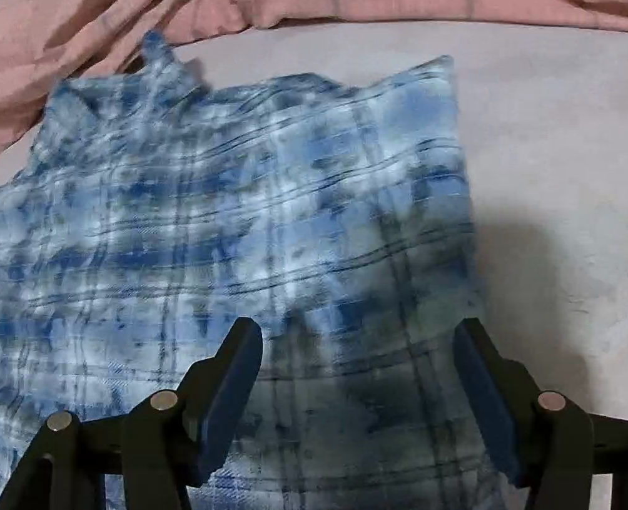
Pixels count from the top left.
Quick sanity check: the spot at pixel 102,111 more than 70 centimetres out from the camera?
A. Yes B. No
B. No
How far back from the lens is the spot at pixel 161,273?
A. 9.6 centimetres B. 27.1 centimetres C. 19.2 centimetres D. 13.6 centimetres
C. 19.2 centimetres
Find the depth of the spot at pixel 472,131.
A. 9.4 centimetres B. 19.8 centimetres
B. 19.8 centimetres
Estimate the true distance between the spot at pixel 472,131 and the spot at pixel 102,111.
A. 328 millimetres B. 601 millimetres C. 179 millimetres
A. 328 millimetres
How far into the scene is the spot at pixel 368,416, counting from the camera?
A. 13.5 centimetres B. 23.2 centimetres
A. 13.5 centimetres
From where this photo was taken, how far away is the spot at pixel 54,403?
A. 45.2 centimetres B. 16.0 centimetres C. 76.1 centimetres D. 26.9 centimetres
B. 16.0 centimetres
